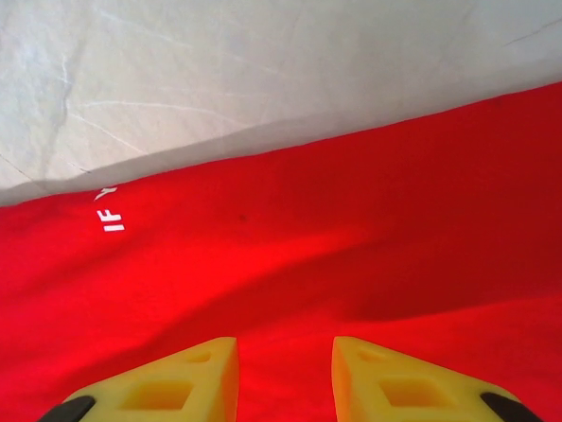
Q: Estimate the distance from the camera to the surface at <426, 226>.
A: 109 mm.
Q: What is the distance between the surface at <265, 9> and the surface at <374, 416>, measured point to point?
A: 100 mm.
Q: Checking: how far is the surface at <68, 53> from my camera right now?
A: 125 mm.
